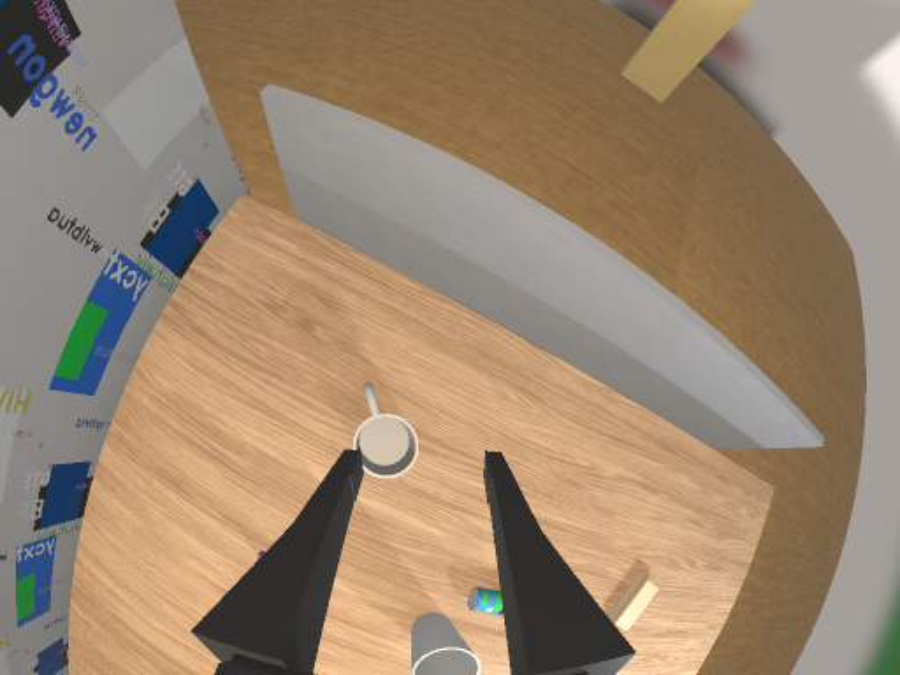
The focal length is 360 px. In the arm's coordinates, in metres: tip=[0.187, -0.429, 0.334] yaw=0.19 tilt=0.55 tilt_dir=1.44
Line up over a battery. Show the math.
Battery: pixel (486, 600)
Where the gripper would land: (393, 433)
Offset right in the image ≈ 0.107 m
Offset up in the image ≈ -0.217 m
Image right, in the arm's axes = (cos(yaw), sin(yaw)) = (cos(0.19), sin(0.19)) = (0.982, 0.189)
Image up, in the arm's axes = (-sin(yaw), cos(yaw)) = (-0.189, 0.982)
Move = offset right * image right + offset up * image up = 0.107 * (0.982, 0.189) + (-0.217) * (-0.189, 0.982) = (0.146, -0.193) m
Goal = tip + move = (0.187, -0.429) + (0.146, -0.193) = (0.333, -0.622) m
Length of the move = sqrt(0.146^2 + (-0.193)^2) = 0.242 m
Lined up already (within 0.02 m)? 0.242 >= 0.02, so no
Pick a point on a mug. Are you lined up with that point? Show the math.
Mug: pixel (385, 442)
Where the gripper would land: (393, 433)
Offset right in the image ≈ -0.009 m
Offset up in the image ≈ -0.010 m
Image right, in the arm's axes = (cos(yaw), sin(yaw)) = (cos(0.19), sin(0.19)) = (0.982, 0.189)
Image up, in the arm's axes = (-sin(yaw), cos(yaw)) = (-0.189, 0.982)
Move = offset right * image right + offset up * image up = -0.009 * (0.982, 0.189) + (-0.010) * (-0.189, 0.982) = (-0.007, -0.012) m
Goal = tip + move = (0.187, -0.429) + (-0.007, -0.012) = (0.180, -0.441) m
Length of the move = sqrt((-0.007)^2 + (-0.012)^2) = 0.014 m
Lined up (within 0.02 m)? 0.014 < 0.02, so yes
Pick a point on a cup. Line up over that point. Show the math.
Cup: pixel (436, 638)
Where the gripper would land: (393, 433)
Offset right in the image ≈ 0.038 m
Offset up in the image ≈ -0.238 m
Image right, in the arm's axes = (cos(yaw), sin(yaw)) = (cos(0.19), sin(0.19)) = (0.982, 0.189)
Image up, in the arm's axes = (-sin(yaw), cos(yaw)) = (-0.189, 0.982)
Move = offset right * image right + offset up * image up = 0.038 * (0.982, 0.189) + (-0.238) * (-0.189, 0.982) = (0.082, -0.227) m
Goal = tip + move = (0.187, -0.429) + (0.082, -0.227) = (0.269, -0.656) m
Length of the move = sqrt(0.082^2 + (-0.227)^2) = 0.241 m
Lined up already (within 0.02 m)? 0.241 >= 0.02, so no
